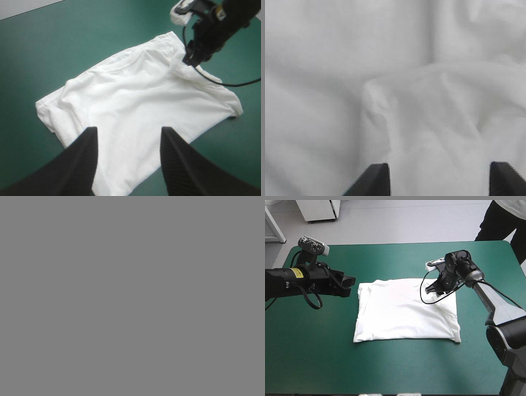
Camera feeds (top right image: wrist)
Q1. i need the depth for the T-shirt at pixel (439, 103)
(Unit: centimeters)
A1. Close to 19.5 centimeters.

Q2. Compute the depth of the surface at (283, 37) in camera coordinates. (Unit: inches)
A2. The surface at (283, 37) sits about 7.5 inches away.

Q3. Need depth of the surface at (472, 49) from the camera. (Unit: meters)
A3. Somewhere near 0.186 meters.

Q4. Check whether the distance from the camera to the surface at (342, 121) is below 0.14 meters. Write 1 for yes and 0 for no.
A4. 0

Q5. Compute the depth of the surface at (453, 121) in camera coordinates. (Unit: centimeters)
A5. Close to 19.7 centimeters.

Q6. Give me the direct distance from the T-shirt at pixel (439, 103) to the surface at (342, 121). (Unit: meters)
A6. roughly 0.054 meters

